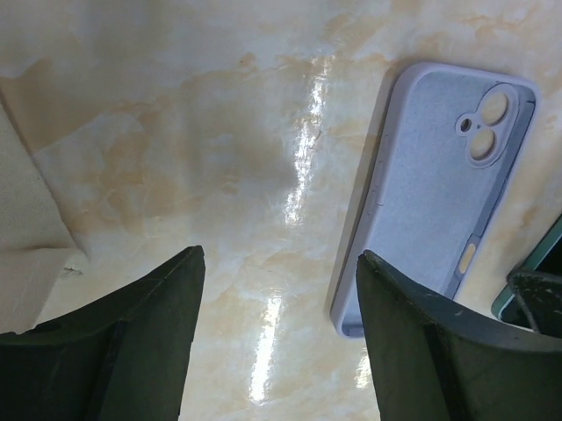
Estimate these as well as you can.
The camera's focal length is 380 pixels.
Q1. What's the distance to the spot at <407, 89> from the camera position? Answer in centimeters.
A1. 16.2

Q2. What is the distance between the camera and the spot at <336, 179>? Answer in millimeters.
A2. 181

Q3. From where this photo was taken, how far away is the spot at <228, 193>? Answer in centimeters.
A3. 16.8

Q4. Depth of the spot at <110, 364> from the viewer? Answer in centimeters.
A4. 6.9

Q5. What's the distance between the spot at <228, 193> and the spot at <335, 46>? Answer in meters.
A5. 0.076

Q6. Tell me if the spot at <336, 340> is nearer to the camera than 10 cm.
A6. no

